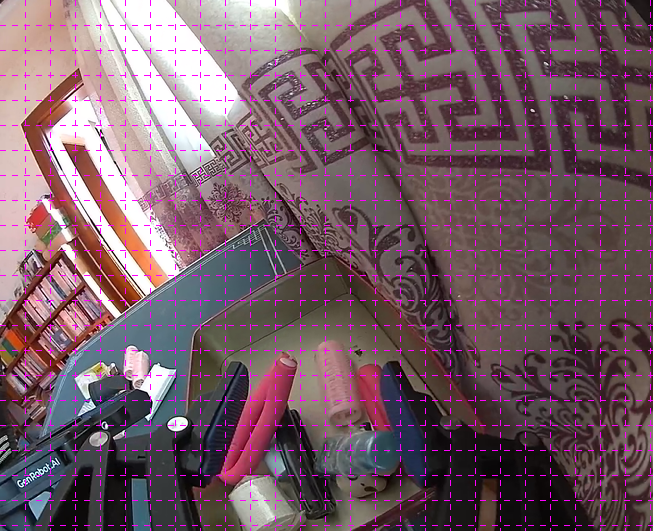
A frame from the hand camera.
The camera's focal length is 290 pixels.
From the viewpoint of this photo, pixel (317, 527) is 128 mm away.
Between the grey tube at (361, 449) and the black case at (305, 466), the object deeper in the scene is the black case.
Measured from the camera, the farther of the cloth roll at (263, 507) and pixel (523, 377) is the cloth roll at (263, 507).
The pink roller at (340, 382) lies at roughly 199 mm from the camera.
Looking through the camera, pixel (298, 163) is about 119 mm away.
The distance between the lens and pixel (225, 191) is 824 mm.
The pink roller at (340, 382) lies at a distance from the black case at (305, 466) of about 68 mm.
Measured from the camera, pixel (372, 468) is 104 mm away.
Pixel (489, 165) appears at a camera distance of 61 mm.
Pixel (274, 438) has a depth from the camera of 184 mm.
